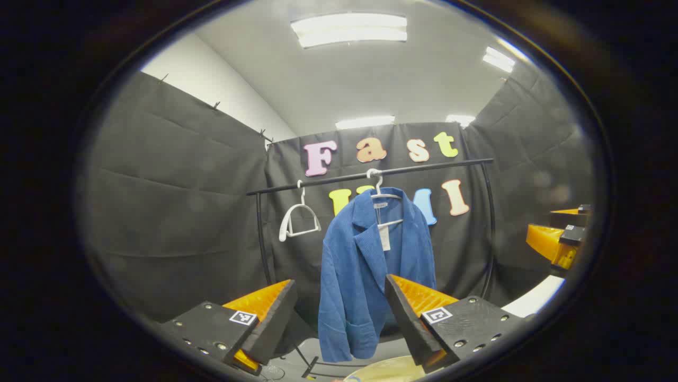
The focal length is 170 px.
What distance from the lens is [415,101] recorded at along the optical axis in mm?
2077

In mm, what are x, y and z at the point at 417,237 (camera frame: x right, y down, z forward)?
(269, 169, 518)

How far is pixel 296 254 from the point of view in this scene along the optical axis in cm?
110.6

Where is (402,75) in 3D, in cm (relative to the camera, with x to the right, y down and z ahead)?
(85.2, -179.3, 160.1)

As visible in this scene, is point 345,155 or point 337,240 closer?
point 337,240

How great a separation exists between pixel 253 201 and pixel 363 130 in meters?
1.14

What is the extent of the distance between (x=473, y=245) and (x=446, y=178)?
23.78 inches

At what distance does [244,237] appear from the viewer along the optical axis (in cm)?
100.2

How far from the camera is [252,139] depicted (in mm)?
1388

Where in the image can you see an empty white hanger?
(299, 220)

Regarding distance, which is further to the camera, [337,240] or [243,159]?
[243,159]

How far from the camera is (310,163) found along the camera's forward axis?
1430 mm

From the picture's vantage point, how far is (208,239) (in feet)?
2.41

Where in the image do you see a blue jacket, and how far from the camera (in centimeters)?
[365, 266], 40.6 centimeters

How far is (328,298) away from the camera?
35.4cm

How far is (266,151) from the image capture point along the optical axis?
156.7cm

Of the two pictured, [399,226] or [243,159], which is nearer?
[399,226]

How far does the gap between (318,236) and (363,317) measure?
80.1cm

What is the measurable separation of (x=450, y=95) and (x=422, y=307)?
9.564ft

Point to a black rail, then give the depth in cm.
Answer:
(424, 167), 51.8 cm
